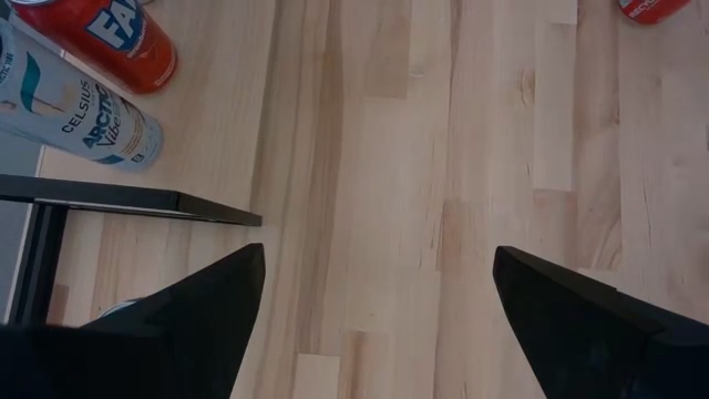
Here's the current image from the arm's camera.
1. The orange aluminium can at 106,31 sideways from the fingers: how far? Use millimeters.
Left 189 millimeters
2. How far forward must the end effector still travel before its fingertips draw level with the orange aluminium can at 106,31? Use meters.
About 0.181 meters
